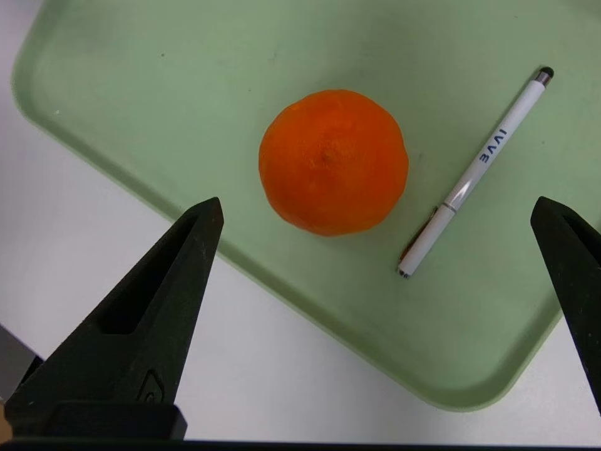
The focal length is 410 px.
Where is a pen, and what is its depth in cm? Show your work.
Location: (471, 177)
Opposite edges: (400, 274), (548, 67)
Size in pixels = √((548 - 400)² + (274 - 67)²) = 254 px
Real size ≈ 13.8 cm
Depth = focal length × real size / size in pixels = 410 × 13.8 / 254 = 22.3 cm
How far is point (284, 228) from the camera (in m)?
0.251
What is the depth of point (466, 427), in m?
0.233
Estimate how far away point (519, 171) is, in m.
0.226
